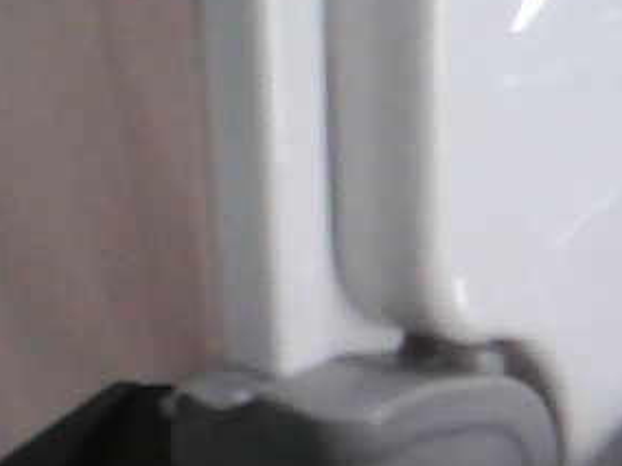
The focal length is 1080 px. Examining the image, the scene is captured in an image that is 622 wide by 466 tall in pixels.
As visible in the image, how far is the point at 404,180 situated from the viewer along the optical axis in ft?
0.281

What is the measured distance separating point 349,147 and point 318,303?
0.52 inches

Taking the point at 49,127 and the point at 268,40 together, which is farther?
the point at 49,127

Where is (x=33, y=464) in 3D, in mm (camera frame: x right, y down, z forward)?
(-23, 20, 93)

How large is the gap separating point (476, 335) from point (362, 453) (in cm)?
1.6

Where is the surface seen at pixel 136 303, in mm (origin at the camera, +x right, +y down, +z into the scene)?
(-16, 7, 105)

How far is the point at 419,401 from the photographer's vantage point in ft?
0.279

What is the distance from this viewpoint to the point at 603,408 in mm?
103

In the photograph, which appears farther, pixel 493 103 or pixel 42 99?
pixel 42 99

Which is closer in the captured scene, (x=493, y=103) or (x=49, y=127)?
(x=493, y=103)

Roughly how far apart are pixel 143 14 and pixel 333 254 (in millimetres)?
25

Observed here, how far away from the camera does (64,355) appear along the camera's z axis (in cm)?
12.2

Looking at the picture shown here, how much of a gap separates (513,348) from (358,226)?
0.019 m

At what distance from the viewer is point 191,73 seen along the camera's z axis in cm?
8.7

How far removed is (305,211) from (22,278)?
5.0 cm

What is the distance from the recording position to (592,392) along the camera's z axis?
0.335 feet

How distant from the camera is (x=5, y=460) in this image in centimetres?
9.5

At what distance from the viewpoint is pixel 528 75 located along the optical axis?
8.8 centimetres

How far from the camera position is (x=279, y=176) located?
0.086 meters

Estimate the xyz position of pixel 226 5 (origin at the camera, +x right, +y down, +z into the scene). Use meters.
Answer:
(-0.006, -0.017, 0.083)

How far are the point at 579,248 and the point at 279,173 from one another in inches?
1.20
